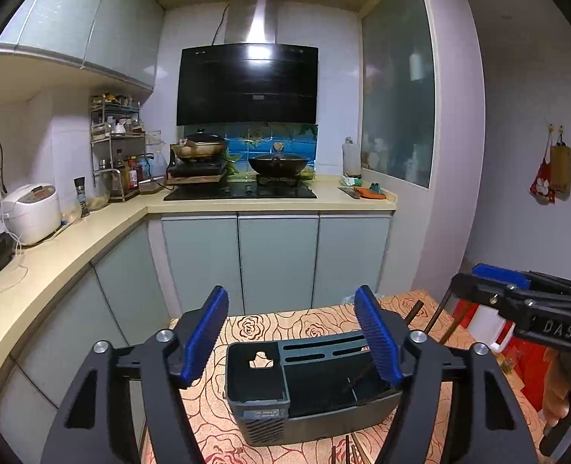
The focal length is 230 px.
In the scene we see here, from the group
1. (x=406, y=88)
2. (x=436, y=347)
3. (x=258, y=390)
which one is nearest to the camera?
(x=436, y=347)

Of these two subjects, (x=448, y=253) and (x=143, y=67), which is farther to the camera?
(x=143, y=67)

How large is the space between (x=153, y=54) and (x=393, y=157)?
5.422 feet

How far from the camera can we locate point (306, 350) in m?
0.223

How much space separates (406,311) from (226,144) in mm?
1157

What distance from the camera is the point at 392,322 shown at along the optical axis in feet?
0.277

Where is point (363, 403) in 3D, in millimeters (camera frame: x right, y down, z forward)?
(86, 190, 197)

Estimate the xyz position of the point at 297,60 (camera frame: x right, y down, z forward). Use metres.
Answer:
(0.067, -1.038, 1.142)

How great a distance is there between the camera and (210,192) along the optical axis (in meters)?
1.128

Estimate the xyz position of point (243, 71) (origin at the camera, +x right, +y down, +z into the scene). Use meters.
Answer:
(-0.256, -0.948, 1.139)

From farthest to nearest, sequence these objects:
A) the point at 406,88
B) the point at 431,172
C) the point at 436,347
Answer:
1. the point at 406,88
2. the point at 431,172
3. the point at 436,347

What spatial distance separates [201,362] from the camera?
0.243 ft

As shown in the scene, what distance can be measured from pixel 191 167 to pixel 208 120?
0.385 metres

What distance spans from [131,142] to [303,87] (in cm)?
111.8

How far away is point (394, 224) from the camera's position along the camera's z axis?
3.571 feet

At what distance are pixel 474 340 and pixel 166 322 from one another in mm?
1365

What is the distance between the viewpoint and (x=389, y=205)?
3.512ft

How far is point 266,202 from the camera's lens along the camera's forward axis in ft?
3.327

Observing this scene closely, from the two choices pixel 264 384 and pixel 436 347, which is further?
pixel 264 384

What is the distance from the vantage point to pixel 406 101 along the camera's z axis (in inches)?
34.83

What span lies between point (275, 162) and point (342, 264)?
610 mm

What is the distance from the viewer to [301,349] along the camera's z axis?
0.224 meters

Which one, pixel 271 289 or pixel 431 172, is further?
pixel 271 289
